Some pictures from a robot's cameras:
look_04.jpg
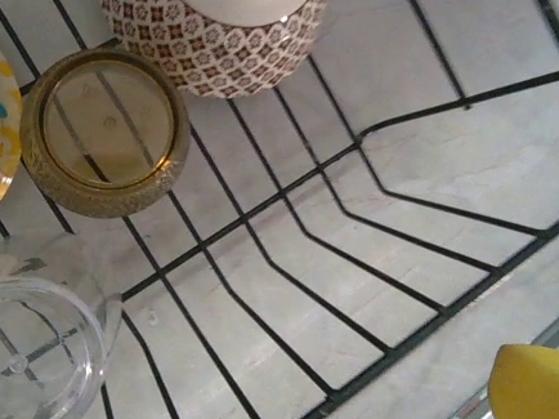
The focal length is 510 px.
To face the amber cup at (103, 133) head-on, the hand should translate 42 mm to the left and 14 mm up.
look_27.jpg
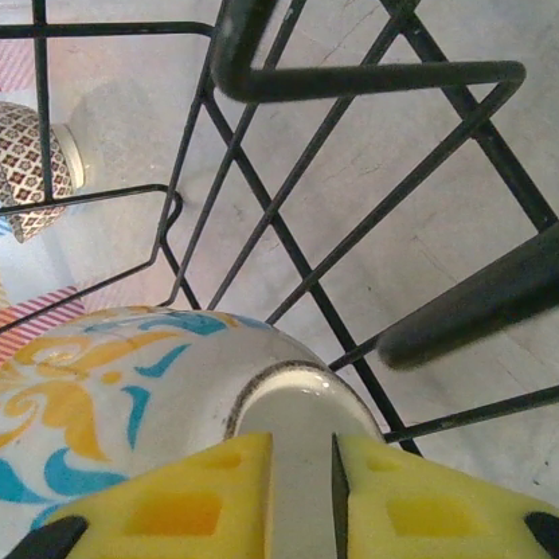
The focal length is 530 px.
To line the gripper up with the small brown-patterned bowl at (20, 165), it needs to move 203 mm to the left.
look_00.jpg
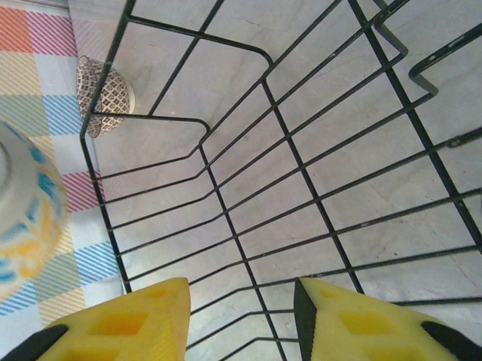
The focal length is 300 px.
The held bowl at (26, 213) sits 124 mm from the gripper's fingertips.
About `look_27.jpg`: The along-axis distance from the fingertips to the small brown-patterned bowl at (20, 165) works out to 304 mm.
